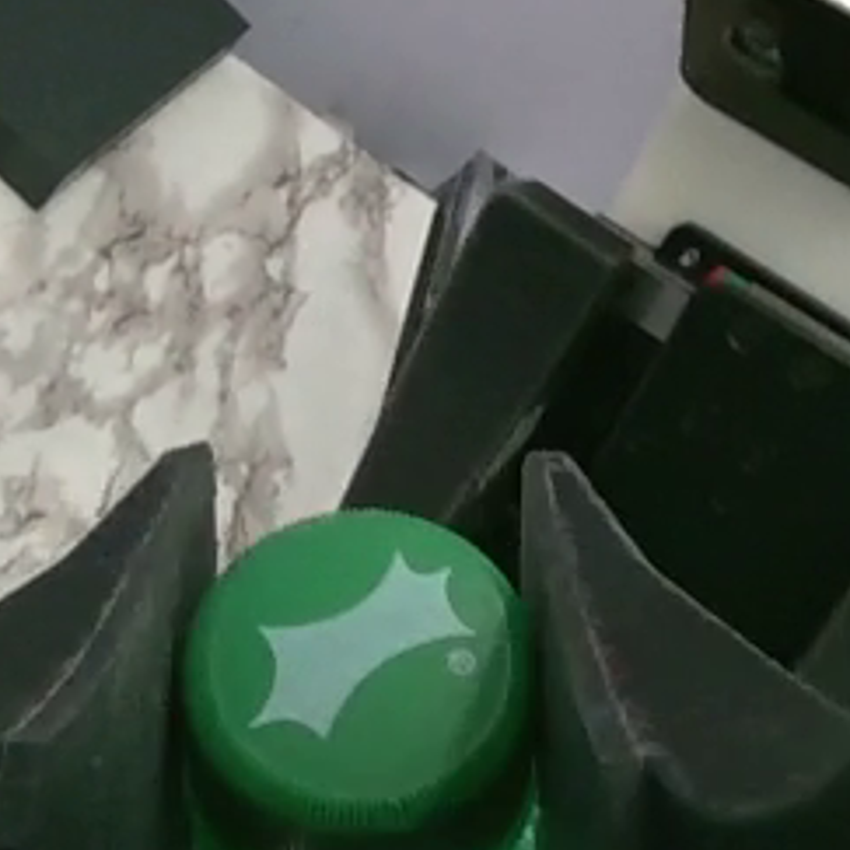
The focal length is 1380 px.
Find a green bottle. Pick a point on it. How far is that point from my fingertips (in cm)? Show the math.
Where the fingertips would meet: pixel (372, 485), depth ≈ 14.9 cm
Green bottle: pixel (358, 662), depth ≈ 11.3 cm
Forward = object depth - fingertip depth = 11.3 - 14.9 = -3.6 cm
Right of the fingertips ≈ 0.0 cm
Down from the fingertips ≈ 1.0 cm
Distance = √(forward² + right² + down²) = √((-3.6)² + 0.0² + 1.0²) = 3.7 cm
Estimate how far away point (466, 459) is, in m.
0.19
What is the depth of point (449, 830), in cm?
10.8
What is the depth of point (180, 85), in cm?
59.9
